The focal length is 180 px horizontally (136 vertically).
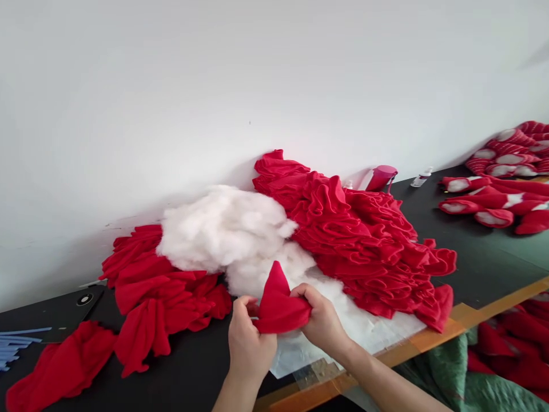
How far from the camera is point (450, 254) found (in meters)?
0.472

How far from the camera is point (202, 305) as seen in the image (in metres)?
0.391

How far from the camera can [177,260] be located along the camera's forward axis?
43.6cm

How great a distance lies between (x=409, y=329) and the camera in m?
0.482

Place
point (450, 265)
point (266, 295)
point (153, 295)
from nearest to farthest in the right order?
point (266, 295)
point (153, 295)
point (450, 265)

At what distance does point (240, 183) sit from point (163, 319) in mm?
507

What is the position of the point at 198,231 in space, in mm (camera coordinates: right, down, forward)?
(-182, 81, 405)

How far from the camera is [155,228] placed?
0.539m

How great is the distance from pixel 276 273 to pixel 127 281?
17.90 inches

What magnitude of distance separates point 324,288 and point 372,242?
187 millimetres

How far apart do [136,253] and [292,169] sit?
571mm

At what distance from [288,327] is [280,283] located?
79 mm

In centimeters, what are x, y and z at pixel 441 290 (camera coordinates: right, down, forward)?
(42.9, 29.6, 55.7)

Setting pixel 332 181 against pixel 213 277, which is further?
pixel 213 277

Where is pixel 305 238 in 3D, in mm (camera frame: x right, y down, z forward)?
(72, 106, 458)

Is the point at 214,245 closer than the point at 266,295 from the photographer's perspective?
No

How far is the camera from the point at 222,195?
1.501ft

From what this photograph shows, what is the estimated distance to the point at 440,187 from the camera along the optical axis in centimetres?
102.2

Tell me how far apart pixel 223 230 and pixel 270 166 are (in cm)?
27.8

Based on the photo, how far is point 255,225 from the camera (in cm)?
41.5

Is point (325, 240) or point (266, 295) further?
point (325, 240)

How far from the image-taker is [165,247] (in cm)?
42.3

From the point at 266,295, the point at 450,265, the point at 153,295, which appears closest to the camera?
the point at 266,295
